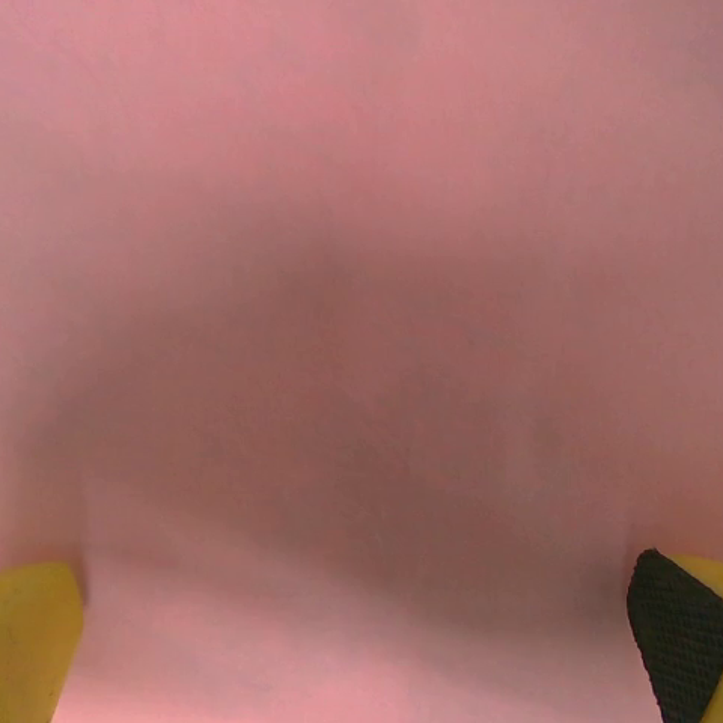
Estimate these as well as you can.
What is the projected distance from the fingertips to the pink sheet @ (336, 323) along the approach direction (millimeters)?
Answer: 17
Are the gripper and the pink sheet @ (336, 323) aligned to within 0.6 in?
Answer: Nope
